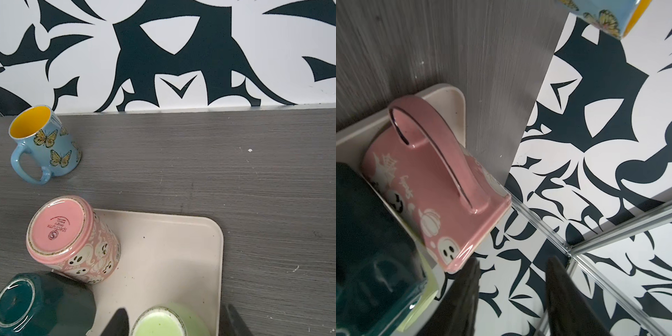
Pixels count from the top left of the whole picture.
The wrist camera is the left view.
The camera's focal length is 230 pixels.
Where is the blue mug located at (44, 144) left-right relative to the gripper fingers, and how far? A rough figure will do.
My estimate is 237 mm left.
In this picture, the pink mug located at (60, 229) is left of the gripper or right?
Left!
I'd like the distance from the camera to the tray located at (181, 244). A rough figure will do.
Maybe 372 mm.
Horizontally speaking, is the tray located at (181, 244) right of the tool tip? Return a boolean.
True
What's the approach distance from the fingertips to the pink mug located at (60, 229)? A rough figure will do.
Looks like 179 mm.
